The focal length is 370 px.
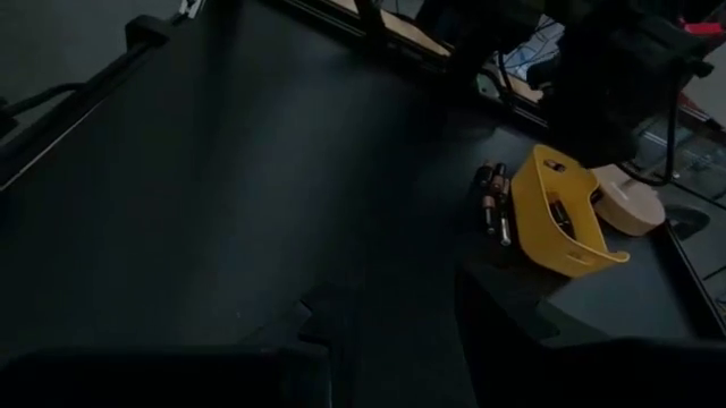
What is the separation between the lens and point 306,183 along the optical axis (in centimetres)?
34.7

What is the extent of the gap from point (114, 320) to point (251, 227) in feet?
0.357

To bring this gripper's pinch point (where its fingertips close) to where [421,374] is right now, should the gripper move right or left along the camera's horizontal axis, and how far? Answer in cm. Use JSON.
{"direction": "right", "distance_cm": 3.1}

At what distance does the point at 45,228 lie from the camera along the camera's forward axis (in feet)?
0.772

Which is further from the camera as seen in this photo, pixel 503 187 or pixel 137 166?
pixel 503 187

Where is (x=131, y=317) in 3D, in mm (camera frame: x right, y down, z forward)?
(-144, 69, 224)

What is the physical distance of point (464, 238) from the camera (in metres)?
0.387

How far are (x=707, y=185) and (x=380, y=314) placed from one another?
394.9 centimetres

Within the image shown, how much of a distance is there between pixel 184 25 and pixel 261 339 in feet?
1.507

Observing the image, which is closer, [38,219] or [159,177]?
[38,219]

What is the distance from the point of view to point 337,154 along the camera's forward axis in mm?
387

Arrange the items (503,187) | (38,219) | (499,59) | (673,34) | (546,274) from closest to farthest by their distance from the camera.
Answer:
(38,219), (673,34), (546,274), (503,187), (499,59)

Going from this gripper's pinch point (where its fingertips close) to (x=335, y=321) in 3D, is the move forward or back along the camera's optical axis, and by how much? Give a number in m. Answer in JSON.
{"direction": "back", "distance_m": 0.042}

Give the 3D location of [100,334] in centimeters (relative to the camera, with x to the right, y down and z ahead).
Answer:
(-15.5, 7.5, 21.3)

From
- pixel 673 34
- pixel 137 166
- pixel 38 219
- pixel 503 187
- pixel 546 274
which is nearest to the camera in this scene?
pixel 38 219

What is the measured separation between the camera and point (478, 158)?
0.493 m

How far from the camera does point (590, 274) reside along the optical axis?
43.9 centimetres

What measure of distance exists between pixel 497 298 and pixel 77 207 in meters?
0.285

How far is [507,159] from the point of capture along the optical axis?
0.523 meters

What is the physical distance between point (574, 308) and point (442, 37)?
1.524 feet

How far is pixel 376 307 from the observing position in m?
0.297

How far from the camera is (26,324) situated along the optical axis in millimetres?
203

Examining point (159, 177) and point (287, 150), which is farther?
point (287, 150)

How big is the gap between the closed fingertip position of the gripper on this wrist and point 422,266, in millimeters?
239

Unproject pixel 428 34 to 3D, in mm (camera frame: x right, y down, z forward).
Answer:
(106, -293, 631)

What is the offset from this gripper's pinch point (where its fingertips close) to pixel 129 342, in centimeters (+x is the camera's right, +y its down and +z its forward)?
(-15.0, 6.3, 10.7)

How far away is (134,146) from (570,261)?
1.385 ft
